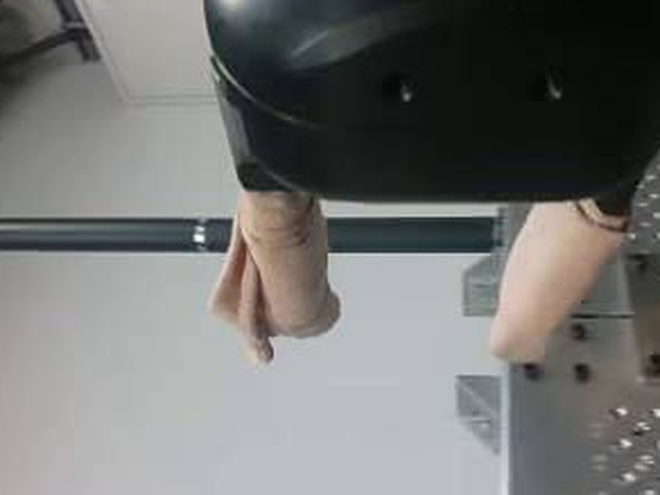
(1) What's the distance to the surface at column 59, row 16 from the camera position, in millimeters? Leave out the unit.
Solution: 2003
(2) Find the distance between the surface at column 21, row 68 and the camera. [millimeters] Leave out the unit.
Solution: 2150
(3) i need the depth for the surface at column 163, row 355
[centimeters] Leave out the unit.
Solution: 138.6
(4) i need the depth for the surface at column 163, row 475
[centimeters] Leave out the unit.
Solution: 120.9
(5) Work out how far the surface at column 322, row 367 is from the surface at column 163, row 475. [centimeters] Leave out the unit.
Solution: 33.5
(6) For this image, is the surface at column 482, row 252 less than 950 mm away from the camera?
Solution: Yes.
